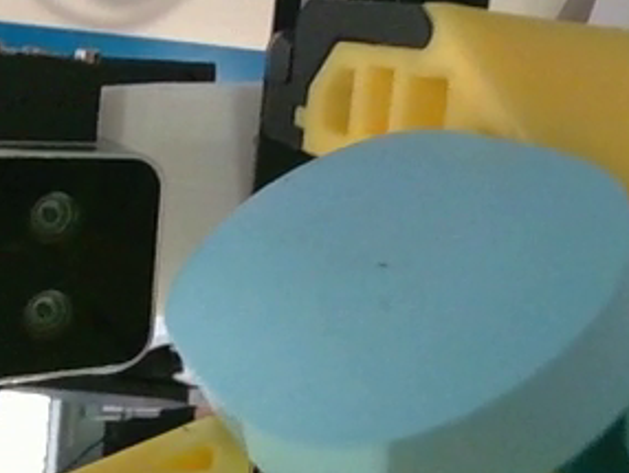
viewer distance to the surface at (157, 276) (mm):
167
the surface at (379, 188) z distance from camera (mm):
81
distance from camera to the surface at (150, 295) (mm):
166
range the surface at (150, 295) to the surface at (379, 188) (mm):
94
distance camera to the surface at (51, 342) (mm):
158
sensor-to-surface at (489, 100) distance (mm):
106
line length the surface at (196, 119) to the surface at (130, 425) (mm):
871
